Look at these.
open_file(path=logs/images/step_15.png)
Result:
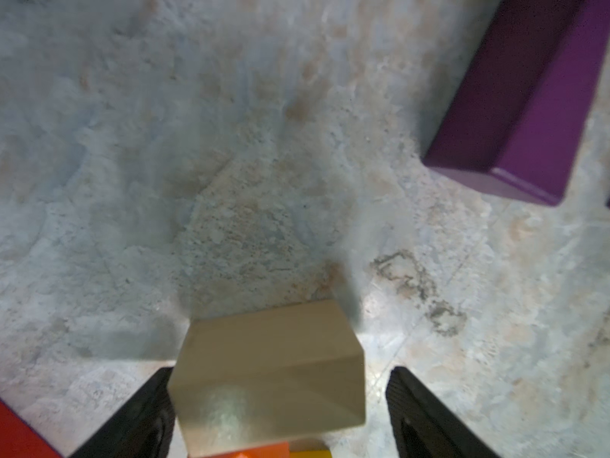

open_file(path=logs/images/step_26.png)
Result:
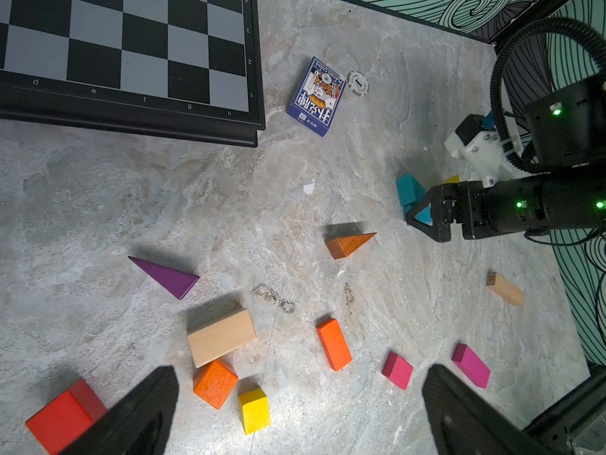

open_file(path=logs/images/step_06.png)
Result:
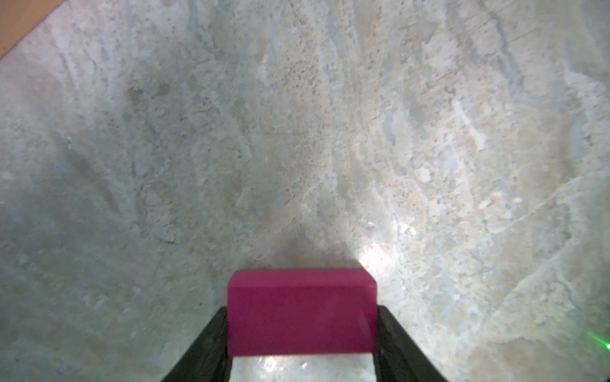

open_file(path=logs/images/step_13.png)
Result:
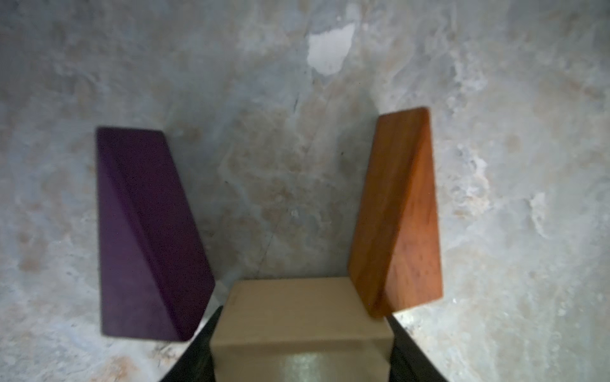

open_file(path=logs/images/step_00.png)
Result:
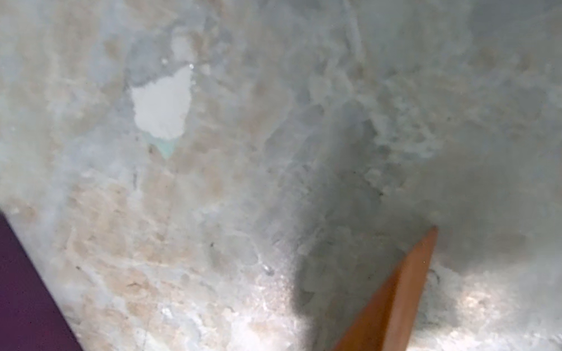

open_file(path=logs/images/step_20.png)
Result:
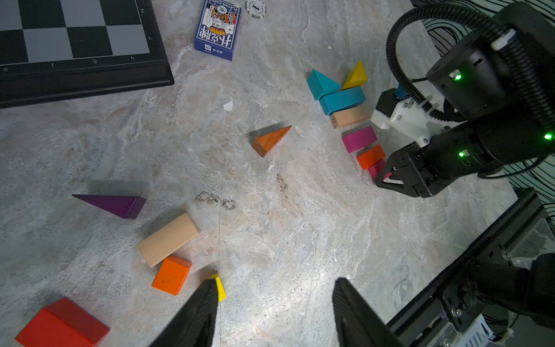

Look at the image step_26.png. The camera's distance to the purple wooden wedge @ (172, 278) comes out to 23 centimetres.
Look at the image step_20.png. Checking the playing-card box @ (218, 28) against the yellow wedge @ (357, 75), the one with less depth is the playing-card box.
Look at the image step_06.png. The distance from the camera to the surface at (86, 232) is 10 centimetres.
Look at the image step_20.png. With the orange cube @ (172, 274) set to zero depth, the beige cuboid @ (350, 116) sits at 13 centimetres.
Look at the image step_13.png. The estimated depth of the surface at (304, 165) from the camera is 9 centimetres.
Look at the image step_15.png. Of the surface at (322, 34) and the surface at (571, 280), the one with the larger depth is the surface at (571, 280).
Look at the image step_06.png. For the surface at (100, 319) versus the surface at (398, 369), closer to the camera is the surface at (398, 369).
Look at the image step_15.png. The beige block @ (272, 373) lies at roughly 7 centimetres from the camera.
